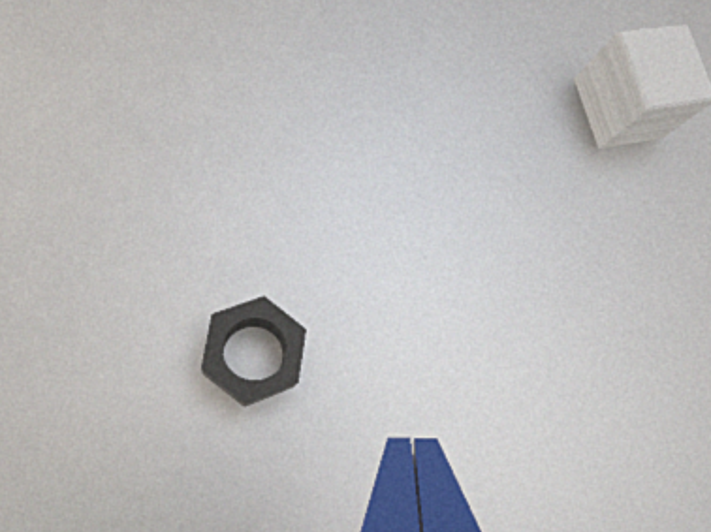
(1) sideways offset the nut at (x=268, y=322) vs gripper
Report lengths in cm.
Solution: Left 4.5 cm
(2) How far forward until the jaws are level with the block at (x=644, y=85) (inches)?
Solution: 5.9 in
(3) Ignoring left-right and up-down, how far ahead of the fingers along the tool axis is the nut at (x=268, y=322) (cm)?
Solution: 8.1 cm
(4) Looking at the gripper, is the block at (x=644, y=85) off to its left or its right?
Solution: Right
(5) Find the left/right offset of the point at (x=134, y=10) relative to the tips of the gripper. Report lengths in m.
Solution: Left 0.102 m
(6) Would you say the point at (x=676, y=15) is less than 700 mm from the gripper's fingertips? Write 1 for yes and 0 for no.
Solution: 1
